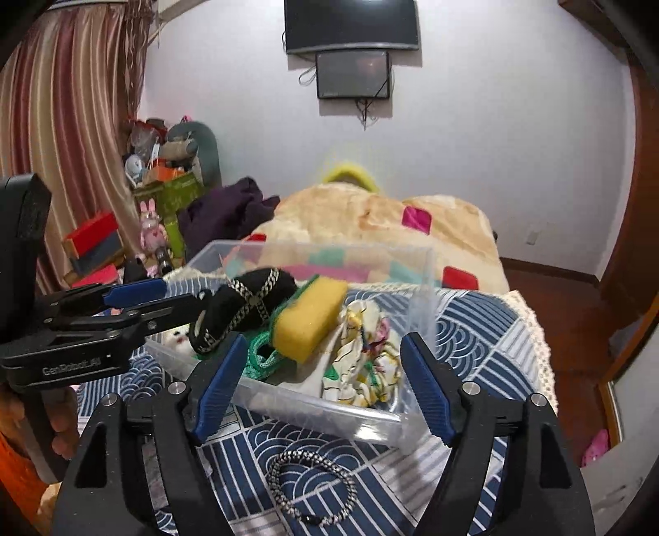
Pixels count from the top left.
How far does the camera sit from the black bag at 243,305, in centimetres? 18.7 centimetres
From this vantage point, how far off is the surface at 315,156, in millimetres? 1432 millimetres
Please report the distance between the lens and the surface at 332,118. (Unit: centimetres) 127.2 centimetres
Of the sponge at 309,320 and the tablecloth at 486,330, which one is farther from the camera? the tablecloth
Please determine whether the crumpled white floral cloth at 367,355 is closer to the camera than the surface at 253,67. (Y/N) Y
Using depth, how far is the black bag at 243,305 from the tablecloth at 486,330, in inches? 8.6 inches
